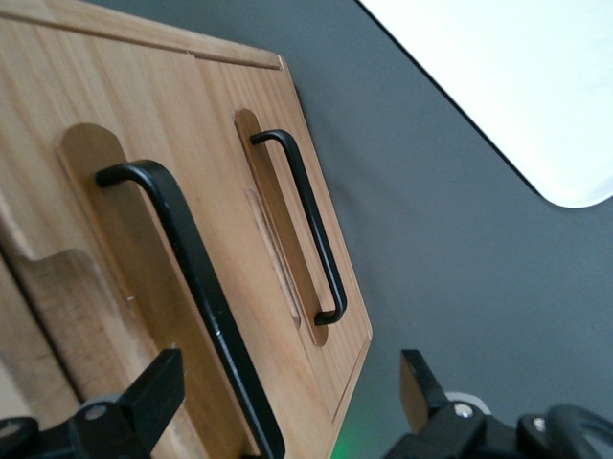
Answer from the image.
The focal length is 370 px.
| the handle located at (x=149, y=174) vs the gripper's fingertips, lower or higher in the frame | higher |
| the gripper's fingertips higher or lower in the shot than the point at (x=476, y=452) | higher |
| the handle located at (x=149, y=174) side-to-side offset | left: 54 millimetres |
